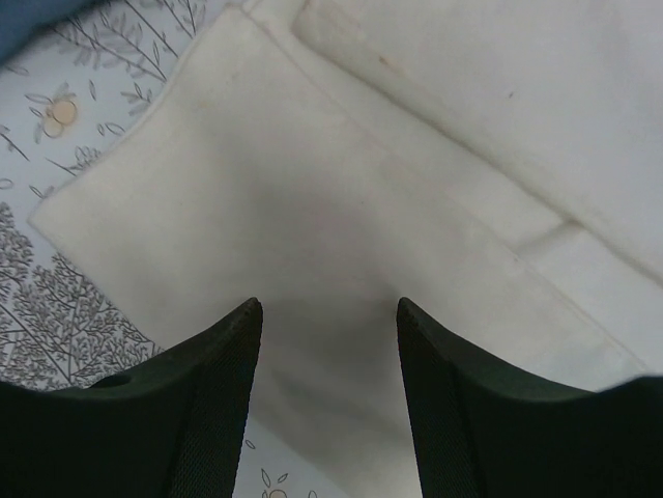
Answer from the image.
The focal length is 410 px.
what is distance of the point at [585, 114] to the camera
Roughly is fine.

Approximately 157 millimeters

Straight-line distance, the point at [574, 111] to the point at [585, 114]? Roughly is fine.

Approximately 5 millimeters

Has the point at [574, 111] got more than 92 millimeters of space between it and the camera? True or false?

True

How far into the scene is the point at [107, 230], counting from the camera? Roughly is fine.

Approximately 159 millimeters

